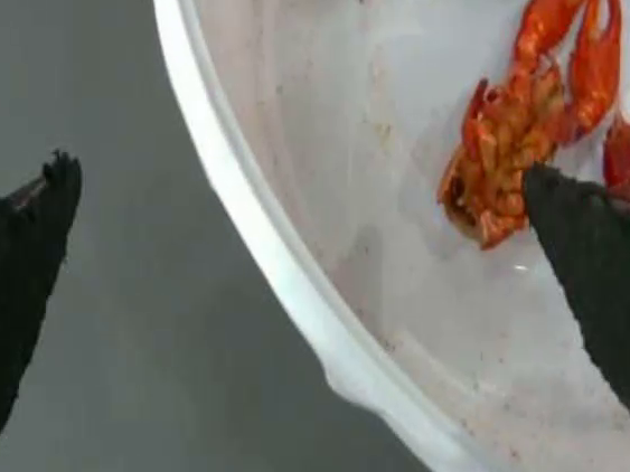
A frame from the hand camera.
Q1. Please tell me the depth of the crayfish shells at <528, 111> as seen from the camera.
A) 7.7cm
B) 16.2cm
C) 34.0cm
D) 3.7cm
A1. B

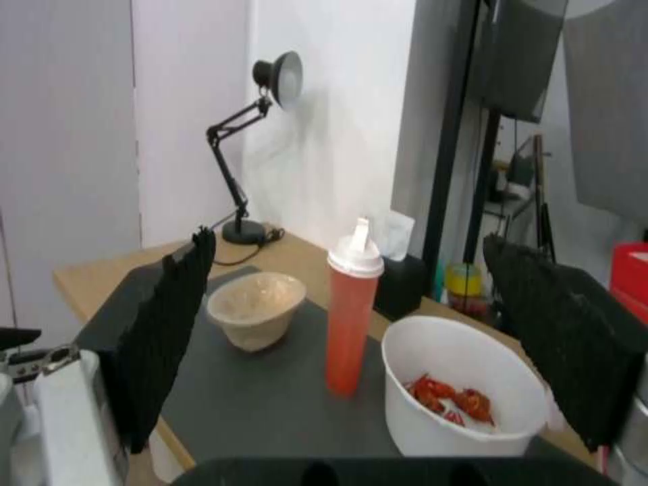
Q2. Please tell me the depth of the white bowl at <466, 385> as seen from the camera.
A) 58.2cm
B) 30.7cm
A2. A

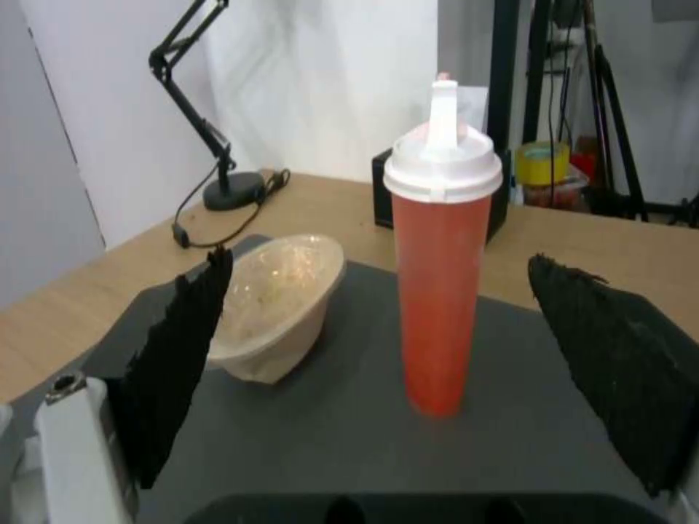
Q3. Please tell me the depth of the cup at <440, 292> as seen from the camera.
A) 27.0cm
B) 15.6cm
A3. A

